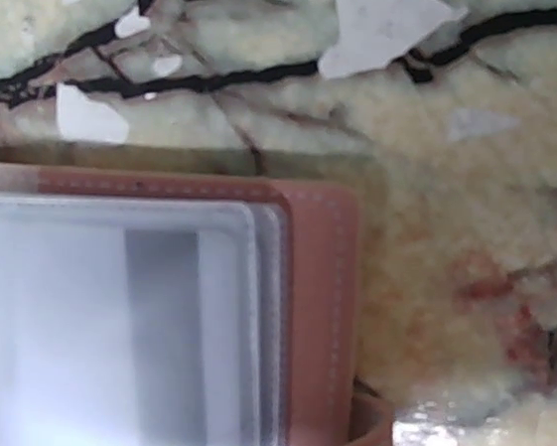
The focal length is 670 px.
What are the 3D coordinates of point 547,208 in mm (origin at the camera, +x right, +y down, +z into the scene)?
(51, -2, 119)

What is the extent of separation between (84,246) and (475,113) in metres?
0.075

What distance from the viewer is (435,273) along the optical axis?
12.5 cm

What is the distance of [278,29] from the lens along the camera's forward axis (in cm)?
11.9

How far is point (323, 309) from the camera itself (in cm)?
12.1

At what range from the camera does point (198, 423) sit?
0.405 feet

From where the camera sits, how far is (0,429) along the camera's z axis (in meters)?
0.133

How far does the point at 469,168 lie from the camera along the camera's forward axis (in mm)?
120

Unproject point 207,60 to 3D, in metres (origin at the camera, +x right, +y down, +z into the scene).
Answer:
(-0.013, -0.030, 0.122)

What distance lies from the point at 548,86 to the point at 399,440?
77mm

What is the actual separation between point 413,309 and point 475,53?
50mm

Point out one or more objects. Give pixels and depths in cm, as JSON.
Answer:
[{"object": "card holder", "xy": [337, 297], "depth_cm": 12.1}]

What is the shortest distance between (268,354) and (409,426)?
0.123ft

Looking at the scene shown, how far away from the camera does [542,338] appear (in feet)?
0.410

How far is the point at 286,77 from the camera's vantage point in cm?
12.0
